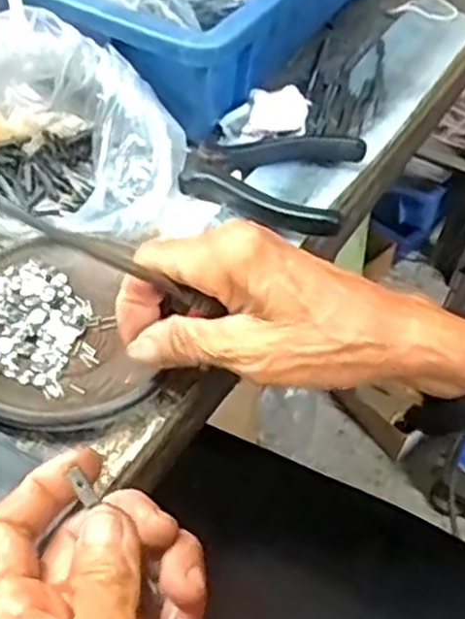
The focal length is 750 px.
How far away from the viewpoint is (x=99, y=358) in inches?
13.75

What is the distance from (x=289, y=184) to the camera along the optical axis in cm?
43.6

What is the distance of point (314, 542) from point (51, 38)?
31.4cm

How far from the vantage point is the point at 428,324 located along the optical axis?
28.7 cm

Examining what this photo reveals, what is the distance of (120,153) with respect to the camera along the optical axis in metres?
0.42

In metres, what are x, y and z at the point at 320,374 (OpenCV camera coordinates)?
(0.032, 0.024, 0.277)

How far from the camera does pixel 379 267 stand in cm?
128.9

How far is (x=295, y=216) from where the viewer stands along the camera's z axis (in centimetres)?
39.7

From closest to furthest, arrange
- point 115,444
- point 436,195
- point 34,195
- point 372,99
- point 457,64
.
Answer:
point 115,444, point 34,195, point 372,99, point 457,64, point 436,195

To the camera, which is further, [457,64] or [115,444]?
[457,64]

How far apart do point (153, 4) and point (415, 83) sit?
0.587 ft

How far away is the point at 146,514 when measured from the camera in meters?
0.24

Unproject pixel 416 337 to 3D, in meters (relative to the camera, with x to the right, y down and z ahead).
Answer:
(0.068, 0.010, 0.281)

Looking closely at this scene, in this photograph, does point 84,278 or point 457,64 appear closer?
point 84,278

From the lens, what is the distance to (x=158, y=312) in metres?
0.30

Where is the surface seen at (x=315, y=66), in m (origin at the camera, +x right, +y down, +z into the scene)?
(0.056, -0.166, 0.535)

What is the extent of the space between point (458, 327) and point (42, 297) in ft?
0.64

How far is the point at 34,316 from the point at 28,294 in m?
0.01

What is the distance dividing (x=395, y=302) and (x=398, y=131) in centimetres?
23.1

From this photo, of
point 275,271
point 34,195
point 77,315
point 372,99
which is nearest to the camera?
point 275,271

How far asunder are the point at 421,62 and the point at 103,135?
238 millimetres

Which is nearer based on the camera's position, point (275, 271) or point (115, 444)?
point (275, 271)

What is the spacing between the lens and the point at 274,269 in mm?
274
